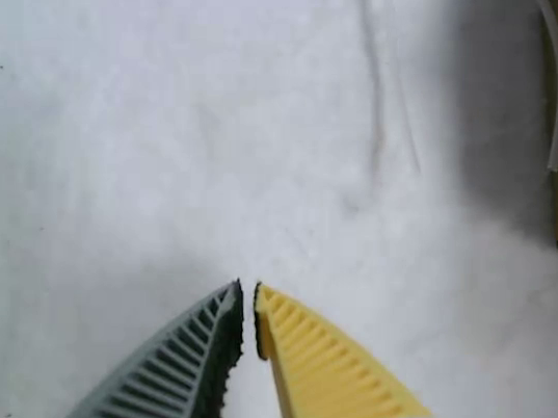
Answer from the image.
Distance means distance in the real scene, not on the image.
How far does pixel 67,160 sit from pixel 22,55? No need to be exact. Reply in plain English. Roughly 5 centimetres.
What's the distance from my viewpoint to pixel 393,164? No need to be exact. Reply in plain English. Around 17 centimetres.
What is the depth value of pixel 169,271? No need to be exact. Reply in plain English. The camera is 16 centimetres from pixel 169,271.
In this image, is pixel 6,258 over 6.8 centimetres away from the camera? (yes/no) Yes
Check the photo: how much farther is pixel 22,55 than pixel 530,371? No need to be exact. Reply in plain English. Close to 3 centimetres.
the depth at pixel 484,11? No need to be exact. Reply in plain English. Approximately 18 centimetres.
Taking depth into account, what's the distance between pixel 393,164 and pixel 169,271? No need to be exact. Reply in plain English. Approximately 9 centimetres.
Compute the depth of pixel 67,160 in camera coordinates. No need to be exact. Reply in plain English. Approximately 17 centimetres.
